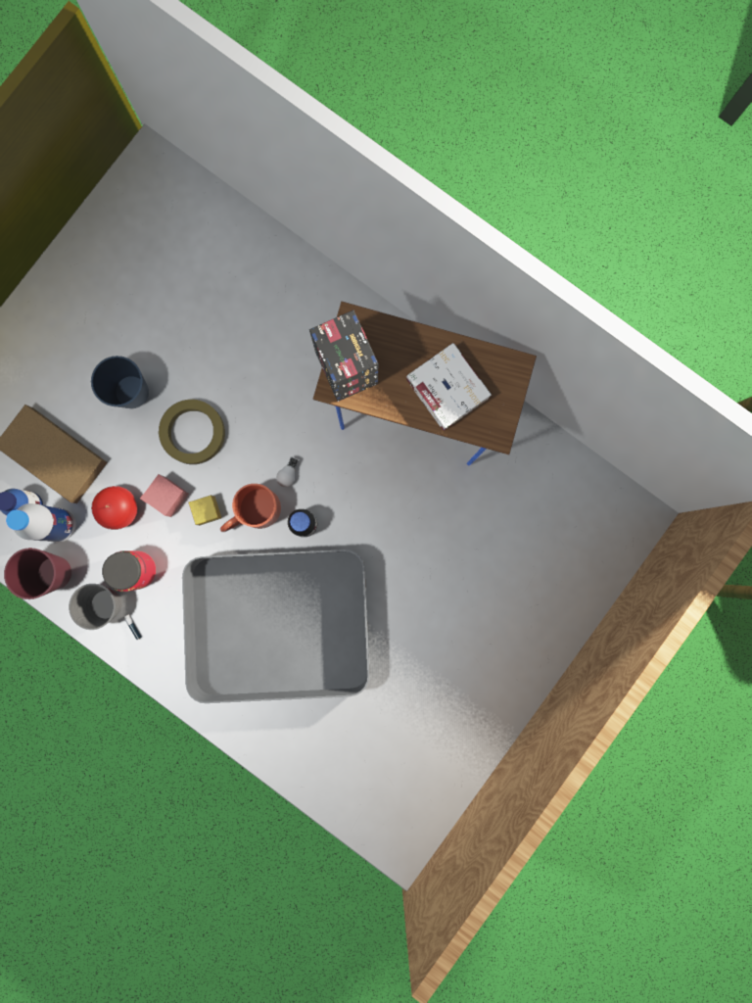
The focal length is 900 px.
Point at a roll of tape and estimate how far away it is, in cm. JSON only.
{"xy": [174, 414], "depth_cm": 150.9}
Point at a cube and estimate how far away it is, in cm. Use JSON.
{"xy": [164, 496], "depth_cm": 147.3}
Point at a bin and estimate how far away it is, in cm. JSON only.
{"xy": [275, 626], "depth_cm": 150.6}
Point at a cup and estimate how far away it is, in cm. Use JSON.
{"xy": [94, 606], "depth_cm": 150.6}
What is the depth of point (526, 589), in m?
1.515
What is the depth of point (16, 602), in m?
2.138
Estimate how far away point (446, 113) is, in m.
2.223
